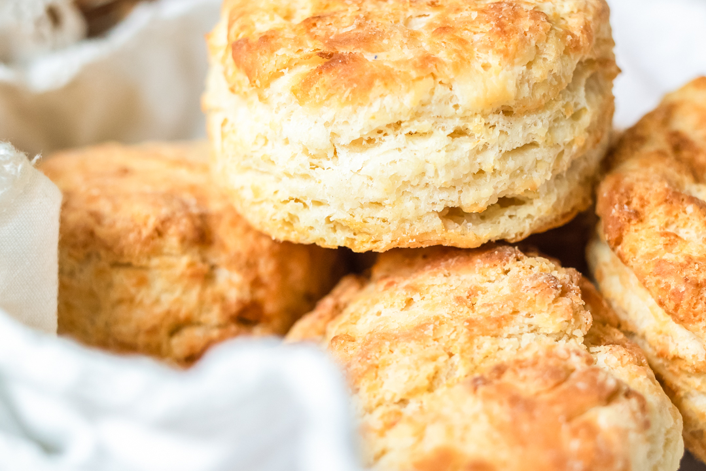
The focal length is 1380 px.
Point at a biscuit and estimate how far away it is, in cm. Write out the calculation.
Pixel: (409, 98)
Edge pixels: (207, 94), (610, 101)
Size in pixels = √((610 - 207)² + (101 - 94)²) = 403 px
True size ≈ 6.7 cm
Distance = focal length · true size / size in pixels = 1380 · 6.7 / 403 = 22.9 cm
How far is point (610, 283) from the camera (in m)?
0.245
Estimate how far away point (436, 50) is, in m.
0.225
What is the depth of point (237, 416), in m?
0.182
